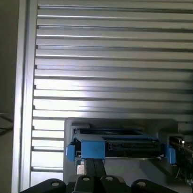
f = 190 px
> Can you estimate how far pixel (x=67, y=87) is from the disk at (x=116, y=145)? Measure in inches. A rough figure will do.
The distance is about 7 inches.
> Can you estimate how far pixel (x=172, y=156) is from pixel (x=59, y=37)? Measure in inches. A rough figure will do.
The distance is about 11 inches.
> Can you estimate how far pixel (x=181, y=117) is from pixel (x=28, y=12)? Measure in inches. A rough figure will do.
The distance is about 15 inches.
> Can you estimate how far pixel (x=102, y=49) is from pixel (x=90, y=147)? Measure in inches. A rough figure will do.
The distance is about 9 inches.
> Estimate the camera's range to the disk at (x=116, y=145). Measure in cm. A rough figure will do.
21 centimetres, roughly.
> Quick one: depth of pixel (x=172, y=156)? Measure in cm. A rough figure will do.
Approximately 20 centimetres.
